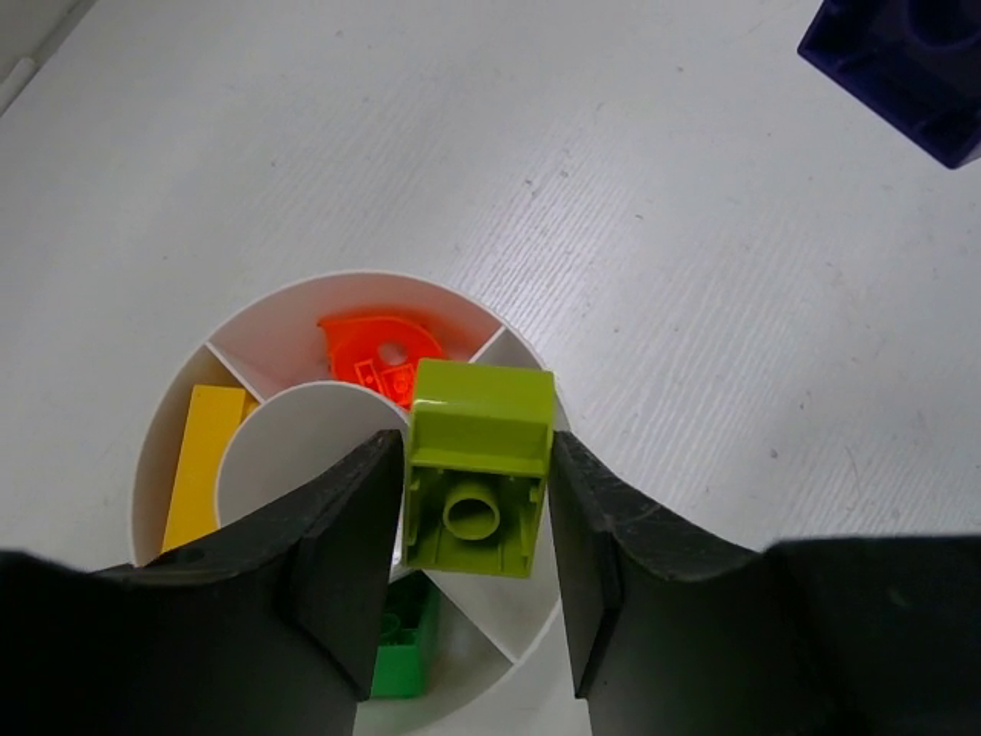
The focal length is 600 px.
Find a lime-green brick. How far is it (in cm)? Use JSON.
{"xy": [482, 422], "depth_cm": 13.0}
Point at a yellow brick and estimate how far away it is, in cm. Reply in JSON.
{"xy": [219, 407], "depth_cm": 20.2}
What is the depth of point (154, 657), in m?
0.051
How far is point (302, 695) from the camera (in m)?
0.080
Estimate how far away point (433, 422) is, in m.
0.132
